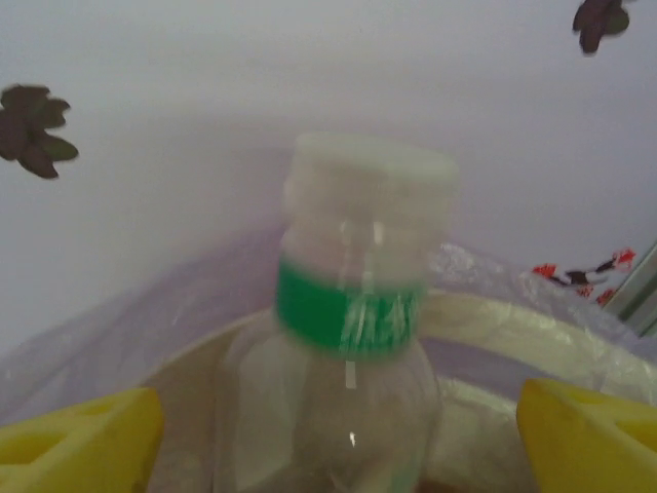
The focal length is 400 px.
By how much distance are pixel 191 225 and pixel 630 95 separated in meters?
0.25

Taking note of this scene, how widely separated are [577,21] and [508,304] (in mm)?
140

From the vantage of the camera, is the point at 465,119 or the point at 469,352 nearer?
the point at 469,352

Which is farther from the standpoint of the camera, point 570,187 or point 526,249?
point 526,249

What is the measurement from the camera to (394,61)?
0.18m

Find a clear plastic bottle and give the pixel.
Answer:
[344,348]

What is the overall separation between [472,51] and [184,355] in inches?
7.11

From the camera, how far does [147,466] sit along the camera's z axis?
0.09 metres

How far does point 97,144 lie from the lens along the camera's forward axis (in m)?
0.18

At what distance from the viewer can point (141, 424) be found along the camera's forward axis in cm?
8.6

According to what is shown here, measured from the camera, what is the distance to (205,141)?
187mm

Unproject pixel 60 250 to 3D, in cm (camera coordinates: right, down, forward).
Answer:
(-14.1, 0.2, 20.6)

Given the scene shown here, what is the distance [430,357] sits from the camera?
19.2cm

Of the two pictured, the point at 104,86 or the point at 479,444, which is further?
the point at 479,444

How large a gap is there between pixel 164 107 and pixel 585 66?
209 millimetres

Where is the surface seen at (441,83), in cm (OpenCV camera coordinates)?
(5.4, -8.0, 19.4)

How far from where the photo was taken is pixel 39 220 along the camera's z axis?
0.635 feet

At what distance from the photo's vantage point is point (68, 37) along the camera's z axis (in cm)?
15.1
